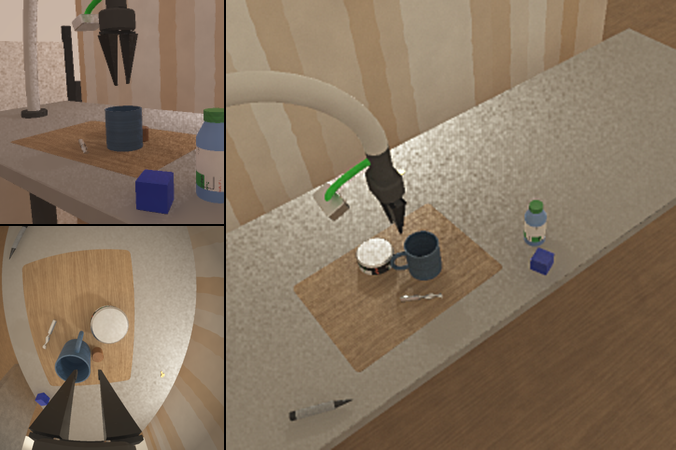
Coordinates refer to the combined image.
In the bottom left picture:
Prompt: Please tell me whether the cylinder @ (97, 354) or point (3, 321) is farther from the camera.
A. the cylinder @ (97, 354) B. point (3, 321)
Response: B

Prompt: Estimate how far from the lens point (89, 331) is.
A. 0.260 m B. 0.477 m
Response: A

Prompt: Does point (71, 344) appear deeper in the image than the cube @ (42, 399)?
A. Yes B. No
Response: B

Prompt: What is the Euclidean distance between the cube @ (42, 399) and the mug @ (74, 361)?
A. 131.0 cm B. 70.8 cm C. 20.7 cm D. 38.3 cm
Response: C

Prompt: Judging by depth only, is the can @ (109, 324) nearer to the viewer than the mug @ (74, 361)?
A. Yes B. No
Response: A

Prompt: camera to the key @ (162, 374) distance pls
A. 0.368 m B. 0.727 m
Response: A

